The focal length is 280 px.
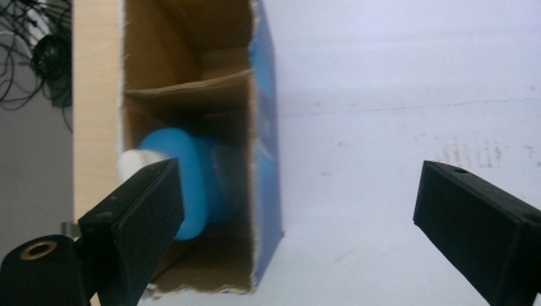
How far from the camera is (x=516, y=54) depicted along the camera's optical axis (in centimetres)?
31.7

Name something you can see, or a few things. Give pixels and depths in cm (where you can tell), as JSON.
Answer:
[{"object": "open blue cardboard box", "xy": [266, 128]}, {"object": "blue bottle", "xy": [192, 177], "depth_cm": 20.7}]

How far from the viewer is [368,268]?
1.067ft

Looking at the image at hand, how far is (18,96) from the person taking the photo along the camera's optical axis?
1241mm

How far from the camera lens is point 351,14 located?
346 mm

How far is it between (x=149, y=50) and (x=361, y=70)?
237 mm

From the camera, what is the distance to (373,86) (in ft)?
1.092

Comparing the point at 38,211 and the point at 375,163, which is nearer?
the point at 375,163

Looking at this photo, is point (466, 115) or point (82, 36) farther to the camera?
point (82, 36)

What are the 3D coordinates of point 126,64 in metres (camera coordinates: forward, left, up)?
(0.208, 0.109, 0.068)

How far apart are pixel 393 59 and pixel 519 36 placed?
14.3 centimetres

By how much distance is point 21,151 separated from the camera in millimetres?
1211

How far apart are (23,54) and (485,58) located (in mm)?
1700

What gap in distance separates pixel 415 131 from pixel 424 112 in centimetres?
2.5

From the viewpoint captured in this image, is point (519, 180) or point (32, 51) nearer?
point (519, 180)

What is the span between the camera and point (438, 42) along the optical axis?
32.8 centimetres

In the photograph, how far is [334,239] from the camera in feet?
1.082

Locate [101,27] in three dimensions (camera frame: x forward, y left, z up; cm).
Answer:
(42.0, 25.9, 19.3)
